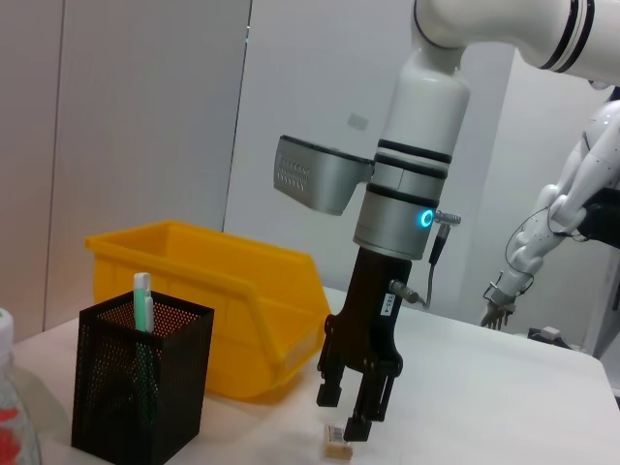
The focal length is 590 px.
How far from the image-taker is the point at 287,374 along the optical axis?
540 millimetres

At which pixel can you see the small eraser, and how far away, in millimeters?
(338, 447), 482 millimeters

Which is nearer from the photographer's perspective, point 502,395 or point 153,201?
point 502,395

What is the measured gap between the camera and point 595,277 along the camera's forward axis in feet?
8.141

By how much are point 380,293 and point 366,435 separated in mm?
116

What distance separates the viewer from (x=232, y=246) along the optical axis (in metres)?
0.651

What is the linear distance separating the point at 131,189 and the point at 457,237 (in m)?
0.478

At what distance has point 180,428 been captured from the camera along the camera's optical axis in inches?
17.98

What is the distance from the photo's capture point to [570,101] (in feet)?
7.821

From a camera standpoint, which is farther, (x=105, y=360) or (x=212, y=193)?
(x=212, y=193)

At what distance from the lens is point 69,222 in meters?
0.628

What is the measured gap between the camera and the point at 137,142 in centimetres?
71.0

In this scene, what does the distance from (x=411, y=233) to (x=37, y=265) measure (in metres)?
0.389

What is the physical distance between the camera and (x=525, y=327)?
261.4 centimetres

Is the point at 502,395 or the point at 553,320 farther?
the point at 553,320

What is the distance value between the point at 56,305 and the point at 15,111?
215 mm

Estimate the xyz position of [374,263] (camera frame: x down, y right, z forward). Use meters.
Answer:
(0.021, 0.052, 0.430)

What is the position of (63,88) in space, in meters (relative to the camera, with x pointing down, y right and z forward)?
(-0.143, -0.234, 0.581)
